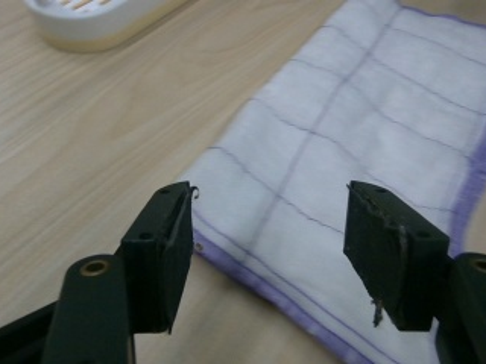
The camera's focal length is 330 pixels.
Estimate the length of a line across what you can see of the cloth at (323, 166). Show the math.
Actual size ≈ 14.0 cm
Opposite edges: (223, 136), (470, 211)
Apparent size = √((470 − 223)² + (211 − 136)²) = 258 px
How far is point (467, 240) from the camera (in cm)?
16.7
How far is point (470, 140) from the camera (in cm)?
20.4
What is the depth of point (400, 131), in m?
0.20
